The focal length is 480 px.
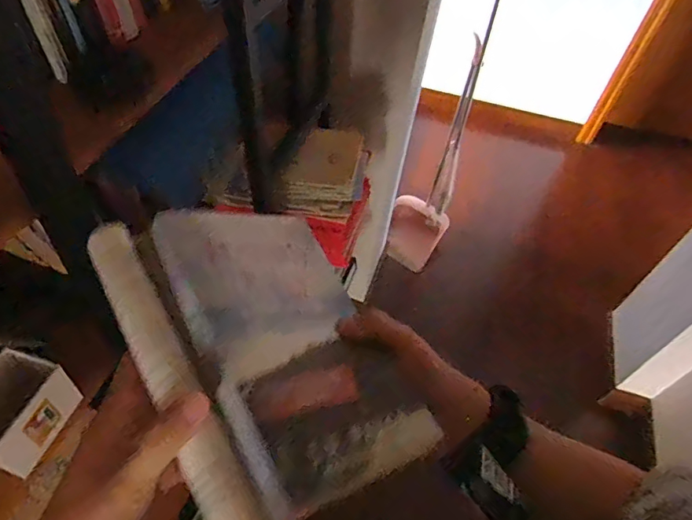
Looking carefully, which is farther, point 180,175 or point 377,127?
point 377,127

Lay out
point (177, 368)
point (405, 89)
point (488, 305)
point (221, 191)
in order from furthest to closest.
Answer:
point (488, 305) → point (405, 89) → point (221, 191) → point (177, 368)

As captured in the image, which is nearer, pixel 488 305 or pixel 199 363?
pixel 199 363

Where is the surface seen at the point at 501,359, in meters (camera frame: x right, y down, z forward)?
(0.596, 0.383, 1.929)

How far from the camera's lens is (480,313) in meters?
1.912

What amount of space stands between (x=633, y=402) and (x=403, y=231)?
955 millimetres

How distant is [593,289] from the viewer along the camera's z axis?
1922 millimetres

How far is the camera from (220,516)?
0.244 metres

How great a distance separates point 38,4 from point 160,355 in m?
0.514

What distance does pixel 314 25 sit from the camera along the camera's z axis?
3.125 feet

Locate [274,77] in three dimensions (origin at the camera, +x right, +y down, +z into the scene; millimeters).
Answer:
(-152, -383, 989)

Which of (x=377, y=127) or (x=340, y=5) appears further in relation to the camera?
(x=377, y=127)

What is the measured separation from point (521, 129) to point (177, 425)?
253.9 centimetres

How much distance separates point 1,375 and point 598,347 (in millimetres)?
1875

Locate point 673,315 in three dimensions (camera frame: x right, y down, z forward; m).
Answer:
(1.225, 0.206, 1.900)

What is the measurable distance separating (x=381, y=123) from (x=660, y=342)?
1545mm

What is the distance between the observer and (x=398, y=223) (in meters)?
1.962

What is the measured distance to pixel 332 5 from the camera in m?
0.978

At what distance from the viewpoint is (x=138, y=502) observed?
25.3cm

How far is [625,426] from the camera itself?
175.5cm

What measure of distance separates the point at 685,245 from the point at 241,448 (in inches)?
75.41

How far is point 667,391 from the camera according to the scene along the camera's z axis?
1.586m

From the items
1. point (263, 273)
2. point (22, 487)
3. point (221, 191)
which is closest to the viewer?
point (263, 273)
